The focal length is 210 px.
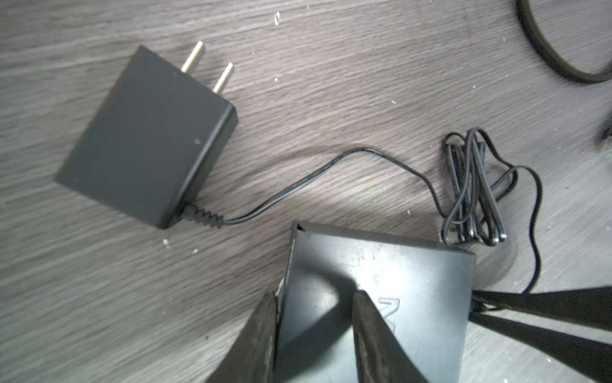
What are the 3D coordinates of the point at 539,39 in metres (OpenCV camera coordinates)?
(0.167, -0.100, 0.158)

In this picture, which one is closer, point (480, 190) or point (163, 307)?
point (163, 307)

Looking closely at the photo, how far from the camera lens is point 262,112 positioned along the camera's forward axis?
0.106 meters

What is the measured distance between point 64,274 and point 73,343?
0.027 m

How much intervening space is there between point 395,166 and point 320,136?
0.050 m

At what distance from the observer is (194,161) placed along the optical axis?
2.97 inches

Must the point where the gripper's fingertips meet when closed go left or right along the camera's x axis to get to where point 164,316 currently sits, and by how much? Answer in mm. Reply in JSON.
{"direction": "left", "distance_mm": 66}

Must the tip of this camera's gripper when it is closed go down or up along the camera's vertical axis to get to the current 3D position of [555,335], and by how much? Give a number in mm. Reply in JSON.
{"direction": "down", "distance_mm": 18}

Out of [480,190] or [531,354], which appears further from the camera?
[531,354]

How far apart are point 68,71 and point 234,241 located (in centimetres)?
9.1

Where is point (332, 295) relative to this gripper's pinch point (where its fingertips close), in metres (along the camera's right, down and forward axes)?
(0.009, -0.008, -0.006)

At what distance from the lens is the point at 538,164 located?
0.550ft

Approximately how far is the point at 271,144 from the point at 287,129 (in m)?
0.011

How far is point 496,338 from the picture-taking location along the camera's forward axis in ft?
0.514

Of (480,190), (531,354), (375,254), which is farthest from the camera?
(531,354)

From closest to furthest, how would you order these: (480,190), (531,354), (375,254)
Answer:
1. (375,254)
2. (480,190)
3. (531,354)

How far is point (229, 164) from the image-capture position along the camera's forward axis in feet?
0.335

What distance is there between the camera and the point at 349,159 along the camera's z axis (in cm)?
12.0

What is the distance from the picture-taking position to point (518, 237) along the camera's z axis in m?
0.162

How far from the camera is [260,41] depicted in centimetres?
10.5

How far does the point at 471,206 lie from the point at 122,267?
18.1 cm

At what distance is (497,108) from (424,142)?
0.070 metres

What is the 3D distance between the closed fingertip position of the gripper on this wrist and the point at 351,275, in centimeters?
2.3

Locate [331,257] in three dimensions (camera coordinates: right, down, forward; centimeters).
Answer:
(0.7, 2.9, 8.8)

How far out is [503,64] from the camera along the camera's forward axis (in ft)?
0.507

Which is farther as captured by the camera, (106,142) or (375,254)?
(375,254)

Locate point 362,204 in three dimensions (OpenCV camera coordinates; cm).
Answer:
(2.8, 1.1, 12.3)
